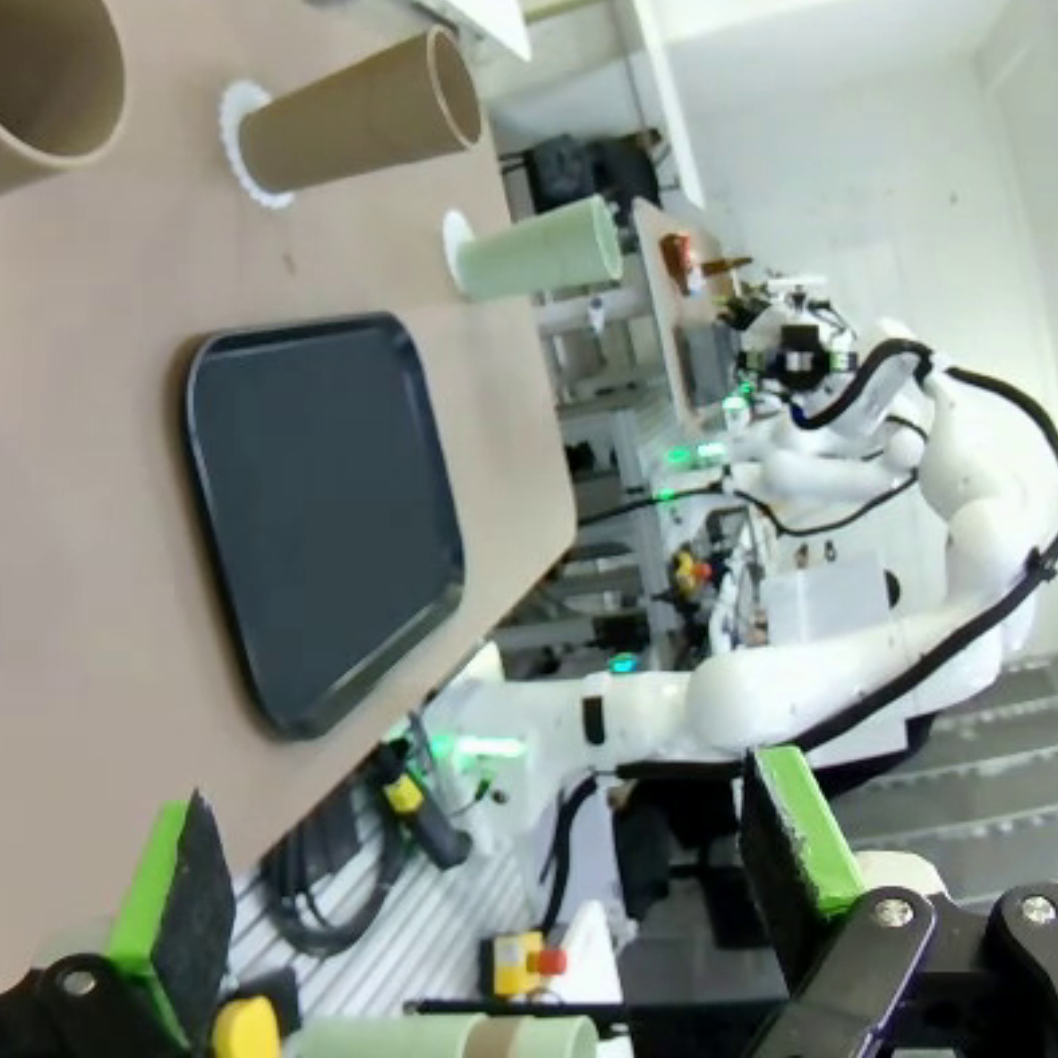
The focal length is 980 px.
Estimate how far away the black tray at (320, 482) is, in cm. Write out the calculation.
Real size ≈ 26.1 cm
Opposite edges: (285, 328), (370, 688)
Size in the image = √((370 − 285)² + (688 − 328)²) = 370 px
Depth = focal length × real size / size in the image = 980 × 26.1 / 370 = 69.1 cm
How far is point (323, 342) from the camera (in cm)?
72.4
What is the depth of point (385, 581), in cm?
74.7
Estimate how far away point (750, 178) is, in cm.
463.9
